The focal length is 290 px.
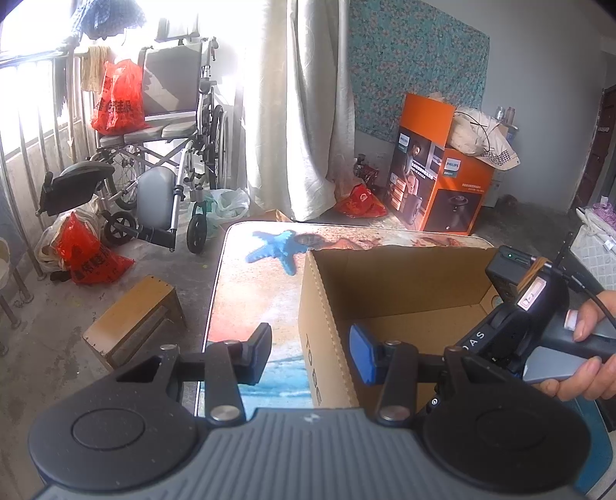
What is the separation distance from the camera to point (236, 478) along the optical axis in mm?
42

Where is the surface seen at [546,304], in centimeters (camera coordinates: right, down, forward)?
(19.1, 3.4, 17.3)

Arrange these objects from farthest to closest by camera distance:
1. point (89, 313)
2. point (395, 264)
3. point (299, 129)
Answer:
point (299, 129) → point (89, 313) → point (395, 264)

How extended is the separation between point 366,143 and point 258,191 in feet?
3.287

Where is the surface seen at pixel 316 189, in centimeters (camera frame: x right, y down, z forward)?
(3.0, -35.2, 134.7)

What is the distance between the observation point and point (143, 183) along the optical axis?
86.7 centimetres

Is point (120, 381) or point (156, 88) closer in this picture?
point (120, 381)

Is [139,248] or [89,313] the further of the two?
[139,248]

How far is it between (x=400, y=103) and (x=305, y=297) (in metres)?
1.931

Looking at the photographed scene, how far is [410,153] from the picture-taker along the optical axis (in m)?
1.467

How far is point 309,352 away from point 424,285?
189mm

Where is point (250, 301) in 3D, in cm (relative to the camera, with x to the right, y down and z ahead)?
(-8.1, 5.2, 38.3)

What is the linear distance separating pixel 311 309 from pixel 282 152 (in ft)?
3.698

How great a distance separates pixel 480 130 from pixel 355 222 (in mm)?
896

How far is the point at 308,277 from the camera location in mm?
287

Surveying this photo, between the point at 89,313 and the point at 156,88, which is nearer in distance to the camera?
the point at 89,313

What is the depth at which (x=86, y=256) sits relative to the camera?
88.6 centimetres

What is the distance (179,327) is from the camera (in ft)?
2.877

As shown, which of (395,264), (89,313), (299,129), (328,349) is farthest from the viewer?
(299,129)

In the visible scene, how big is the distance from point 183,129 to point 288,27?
59.3 cm

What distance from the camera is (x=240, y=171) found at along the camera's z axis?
4.266ft

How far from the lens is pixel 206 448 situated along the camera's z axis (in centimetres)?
4.8

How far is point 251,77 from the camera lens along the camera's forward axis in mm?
999
